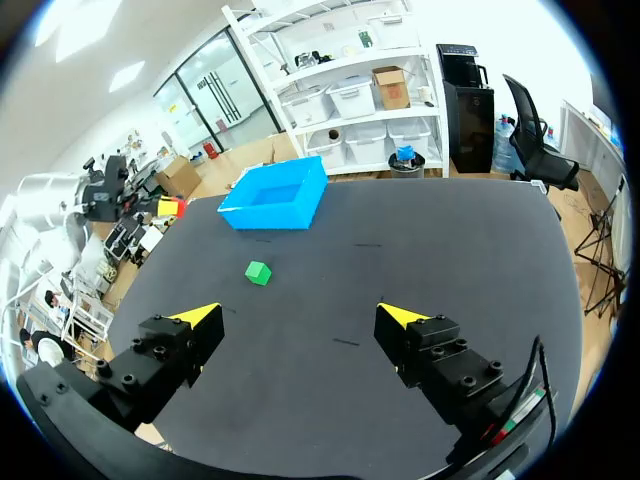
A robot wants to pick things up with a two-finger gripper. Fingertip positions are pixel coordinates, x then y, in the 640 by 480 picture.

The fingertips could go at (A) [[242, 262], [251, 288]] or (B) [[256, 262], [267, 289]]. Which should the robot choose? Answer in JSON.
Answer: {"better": "B", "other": "slips"}

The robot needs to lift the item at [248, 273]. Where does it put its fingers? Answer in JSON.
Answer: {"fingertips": [[251, 291], [274, 262]]}

